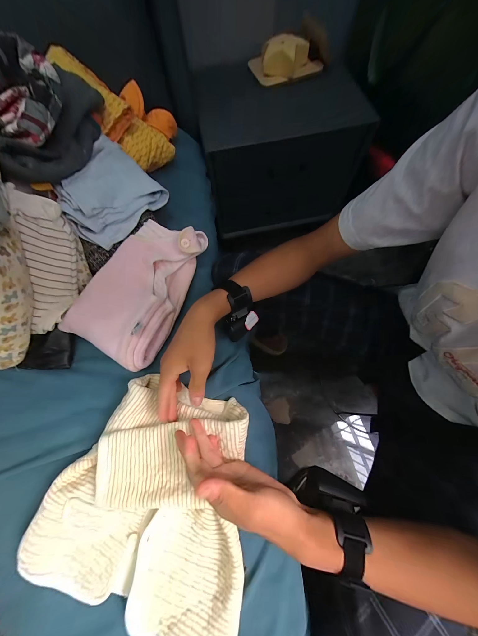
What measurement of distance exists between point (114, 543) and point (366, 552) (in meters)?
0.305

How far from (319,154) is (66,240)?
0.735 m

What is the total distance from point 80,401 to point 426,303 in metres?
0.539

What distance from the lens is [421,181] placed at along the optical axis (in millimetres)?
220

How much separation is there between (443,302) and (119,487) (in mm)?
459

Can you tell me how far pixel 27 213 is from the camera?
302mm

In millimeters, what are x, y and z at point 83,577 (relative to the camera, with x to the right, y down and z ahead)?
(-198, 330, 274)

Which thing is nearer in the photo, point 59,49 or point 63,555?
point 63,555

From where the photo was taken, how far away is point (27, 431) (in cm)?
34.5

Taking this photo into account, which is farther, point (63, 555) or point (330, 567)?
point (63, 555)

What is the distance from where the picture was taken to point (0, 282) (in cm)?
24.6

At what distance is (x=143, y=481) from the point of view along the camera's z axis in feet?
0.919

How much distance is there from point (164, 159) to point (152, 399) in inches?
21.07

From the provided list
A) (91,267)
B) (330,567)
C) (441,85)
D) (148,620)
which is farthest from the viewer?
(441,85)

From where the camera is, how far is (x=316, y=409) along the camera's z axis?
79.1 centimetres

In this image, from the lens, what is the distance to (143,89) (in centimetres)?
66.8

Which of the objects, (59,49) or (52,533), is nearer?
(52,533)

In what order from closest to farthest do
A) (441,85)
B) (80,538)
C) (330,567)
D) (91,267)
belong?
(330,567), (80,538), (91,267), (441,85)

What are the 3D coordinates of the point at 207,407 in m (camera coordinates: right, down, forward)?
(-0.048, 0.138, 0.331)

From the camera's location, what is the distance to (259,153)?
0.626 meters

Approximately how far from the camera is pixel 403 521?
265 mm

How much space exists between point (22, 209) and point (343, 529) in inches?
22.17

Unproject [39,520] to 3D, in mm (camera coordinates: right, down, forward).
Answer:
(-252, 257, 273)
